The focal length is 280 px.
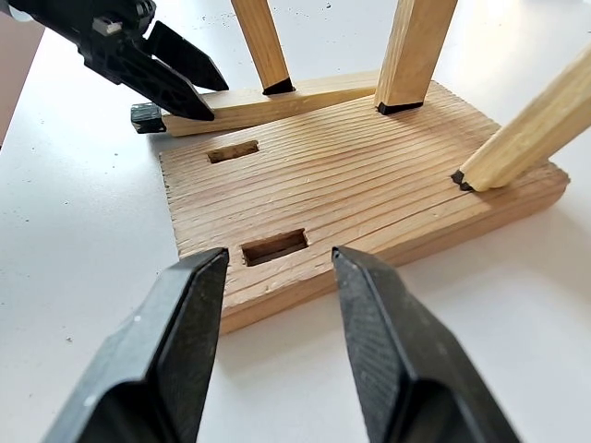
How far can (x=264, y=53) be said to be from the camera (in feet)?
0.717

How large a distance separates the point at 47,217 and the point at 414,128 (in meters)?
0.267

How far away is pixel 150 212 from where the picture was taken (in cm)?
19.6

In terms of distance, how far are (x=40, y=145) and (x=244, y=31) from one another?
0.208 meters

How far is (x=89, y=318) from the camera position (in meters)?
0.153

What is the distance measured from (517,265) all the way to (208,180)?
7.46 inches

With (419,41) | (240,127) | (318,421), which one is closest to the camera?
(318,421)

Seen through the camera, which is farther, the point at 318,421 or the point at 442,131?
the point at 442,131

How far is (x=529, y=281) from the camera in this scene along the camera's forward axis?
0.504 ft

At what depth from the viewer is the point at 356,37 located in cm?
33.8

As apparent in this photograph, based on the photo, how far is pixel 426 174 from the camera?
170mm

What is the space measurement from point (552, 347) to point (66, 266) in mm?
272

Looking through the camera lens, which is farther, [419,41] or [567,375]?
[419,41]

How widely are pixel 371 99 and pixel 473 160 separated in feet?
0.328

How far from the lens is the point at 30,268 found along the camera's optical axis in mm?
175

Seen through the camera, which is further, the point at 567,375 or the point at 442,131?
the point at 442,131

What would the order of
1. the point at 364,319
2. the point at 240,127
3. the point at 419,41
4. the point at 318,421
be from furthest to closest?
the point at 240,127
the point at 419,41
the point at 318,421
the point at 364,319

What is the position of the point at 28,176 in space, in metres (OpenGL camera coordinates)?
(-0.215, 0.050, -0.227)

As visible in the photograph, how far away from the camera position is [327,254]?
0.465 feet

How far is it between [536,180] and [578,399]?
115 millimetres

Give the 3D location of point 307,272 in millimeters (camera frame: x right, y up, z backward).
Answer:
(8, -17, -136)

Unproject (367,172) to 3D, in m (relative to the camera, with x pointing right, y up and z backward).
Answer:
(0.048, 0.041, -0.174)

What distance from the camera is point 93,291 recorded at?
0.535 ft
